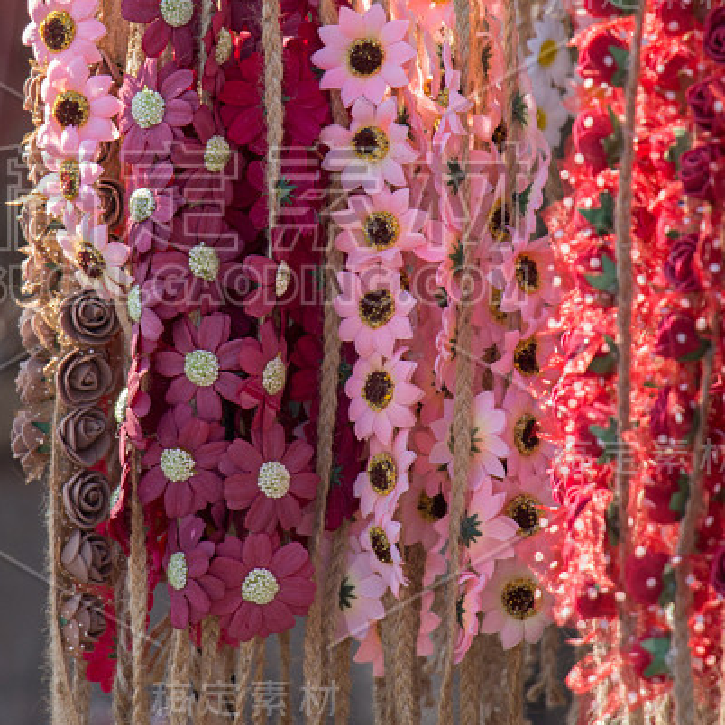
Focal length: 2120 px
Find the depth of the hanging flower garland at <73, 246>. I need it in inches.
29.5 inches
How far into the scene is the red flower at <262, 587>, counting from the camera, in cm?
69.9 centimetres
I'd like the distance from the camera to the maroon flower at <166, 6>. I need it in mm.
718 millimetres
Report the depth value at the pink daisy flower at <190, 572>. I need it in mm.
700 millimetres
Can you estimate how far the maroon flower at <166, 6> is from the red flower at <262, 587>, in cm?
19.7 centimetres
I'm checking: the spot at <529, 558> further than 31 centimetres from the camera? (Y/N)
Y
